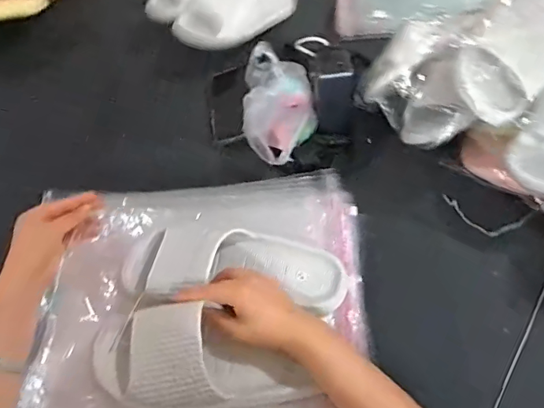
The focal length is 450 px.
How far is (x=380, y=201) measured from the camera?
65.5 cm

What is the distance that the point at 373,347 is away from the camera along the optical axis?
0.529 m

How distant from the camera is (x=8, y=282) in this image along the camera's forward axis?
0.499 m

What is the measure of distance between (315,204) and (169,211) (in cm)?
20.1

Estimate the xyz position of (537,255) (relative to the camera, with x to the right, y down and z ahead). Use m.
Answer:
(0.339, 0.065, 0.568)

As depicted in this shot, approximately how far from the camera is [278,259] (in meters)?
0.579

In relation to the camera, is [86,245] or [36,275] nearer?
[36,275]

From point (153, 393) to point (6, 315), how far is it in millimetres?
178

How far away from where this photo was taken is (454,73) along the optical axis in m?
0.572

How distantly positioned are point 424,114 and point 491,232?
0.188m

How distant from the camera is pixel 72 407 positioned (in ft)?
1.664

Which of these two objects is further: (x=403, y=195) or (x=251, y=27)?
(x=251, y=27)

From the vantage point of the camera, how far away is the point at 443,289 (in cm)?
58.1

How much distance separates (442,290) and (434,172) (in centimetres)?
17.3

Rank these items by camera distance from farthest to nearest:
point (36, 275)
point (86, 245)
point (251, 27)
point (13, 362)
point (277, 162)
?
point (251, 27) > point (277, 162) > point (86, 245) > point (36, 275) > point (13, 362)

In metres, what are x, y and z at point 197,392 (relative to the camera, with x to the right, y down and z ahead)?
(-0.077, 0.196, 0.472)

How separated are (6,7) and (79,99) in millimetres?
212

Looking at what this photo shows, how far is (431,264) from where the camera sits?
0.603 m

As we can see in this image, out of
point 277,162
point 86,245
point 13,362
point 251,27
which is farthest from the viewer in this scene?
point 251,27

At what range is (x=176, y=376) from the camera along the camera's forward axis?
0.476 metres

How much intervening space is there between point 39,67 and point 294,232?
66.8cm

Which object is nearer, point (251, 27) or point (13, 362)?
point (13, 362)

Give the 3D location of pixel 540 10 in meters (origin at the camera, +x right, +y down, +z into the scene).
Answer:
(0.305, -0.221, 0.510)
